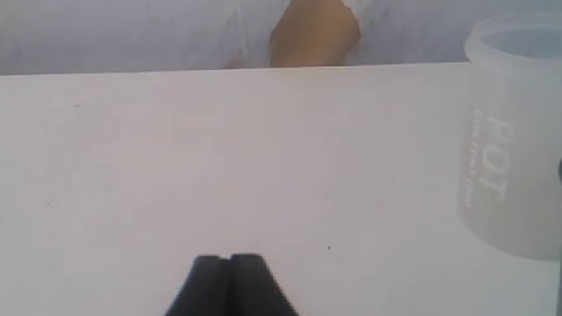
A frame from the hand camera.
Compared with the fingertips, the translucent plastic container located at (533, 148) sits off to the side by 19.0 cm to the right.
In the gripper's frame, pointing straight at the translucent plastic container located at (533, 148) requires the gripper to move down.
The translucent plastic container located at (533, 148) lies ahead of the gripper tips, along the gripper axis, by 24.3 cm.
